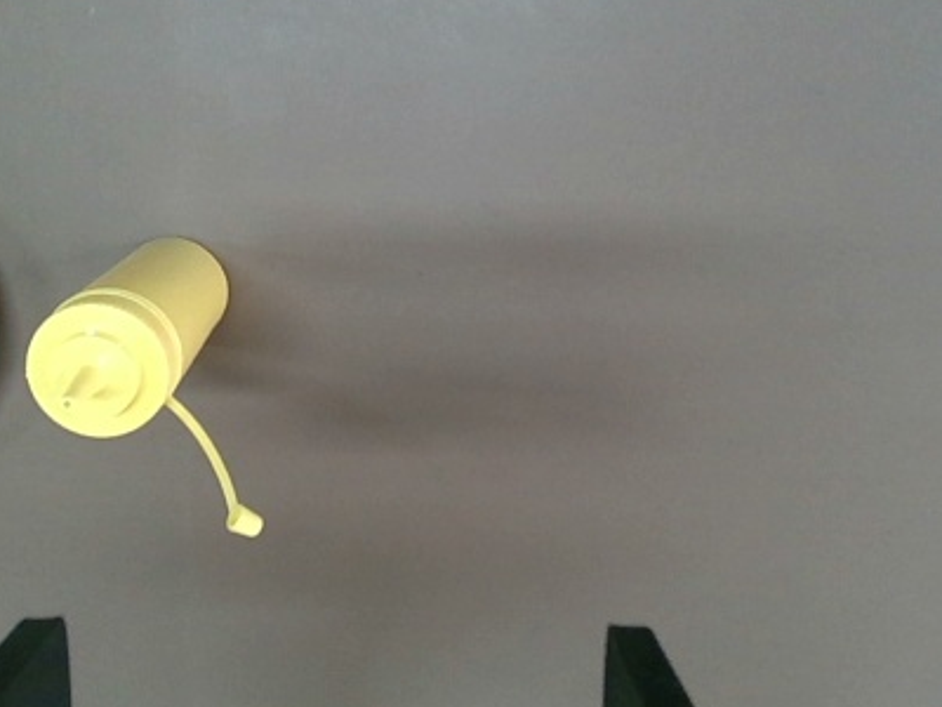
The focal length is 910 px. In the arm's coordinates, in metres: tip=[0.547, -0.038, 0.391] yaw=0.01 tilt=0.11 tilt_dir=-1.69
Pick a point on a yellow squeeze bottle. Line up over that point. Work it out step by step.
Yellow squeeze bottle: pixel (109, 357)
Going straight down, the gripper lands at: (390, 268)
Error right in the image ≈ -0.114 m
Error up in the image ≈ -0.006 m
Image right, in the arm's axes = (cos(yaw), sin(yaw)) = (cos(0.01), sin(0.01)) = (1.000, 0.010)
Image up, in the arm's axes = (-sin(yaw), cos(yaw)) = (-0.010, 1.000)
Move = error right × image right + error up × image up = -0.114 × (1.000, 0.010) + (-0.006) × (-0.010, 1.000) = (-0.114, -0.007) m
Target = tip + move = (0.547, -0.038) + (-0.114, -0.007) = (0.433, -0.045) m
Distance to move = √((-0.114)² + (-0.007)²) = 0.114 m
Lined up before the move (within 0.02 m)? 0.114 ≥ 0.02, so no
